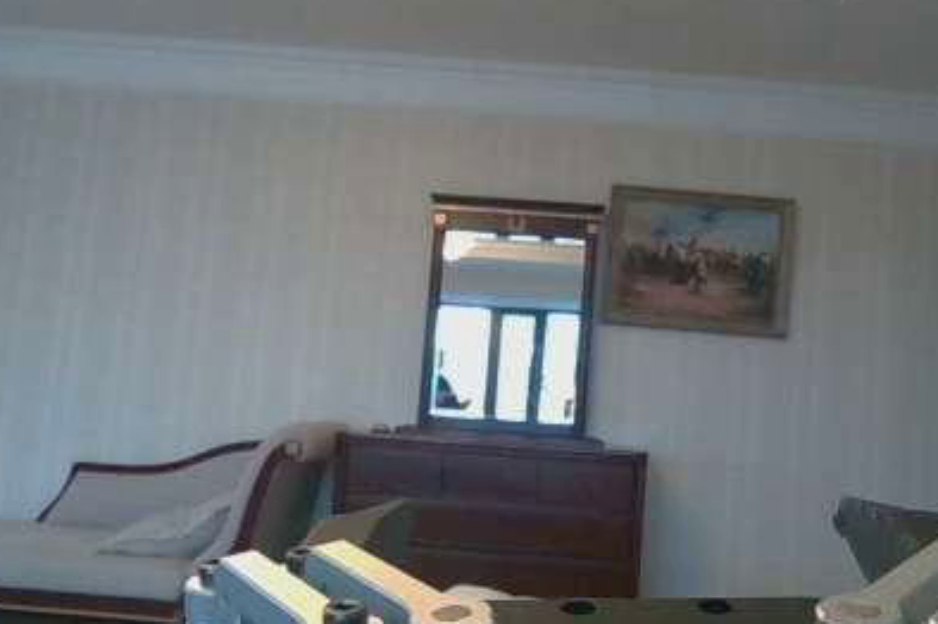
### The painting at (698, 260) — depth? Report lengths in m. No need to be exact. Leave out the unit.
4.02

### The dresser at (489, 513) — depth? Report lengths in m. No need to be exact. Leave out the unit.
3.42

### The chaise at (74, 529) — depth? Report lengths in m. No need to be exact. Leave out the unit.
3.63

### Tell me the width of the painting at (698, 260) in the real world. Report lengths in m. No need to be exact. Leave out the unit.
0.81

